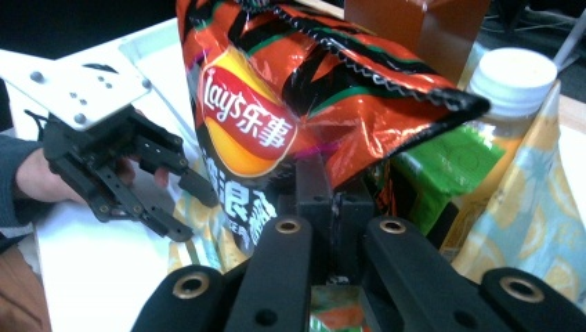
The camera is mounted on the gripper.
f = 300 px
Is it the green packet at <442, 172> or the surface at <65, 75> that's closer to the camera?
The green packet at <442, 172> sits closer.
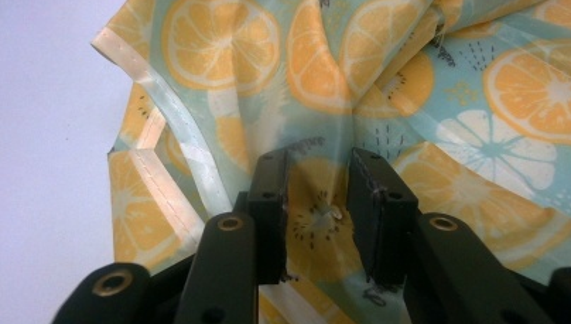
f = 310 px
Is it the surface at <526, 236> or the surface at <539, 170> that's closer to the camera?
The surface at <526, 236> sits closer.
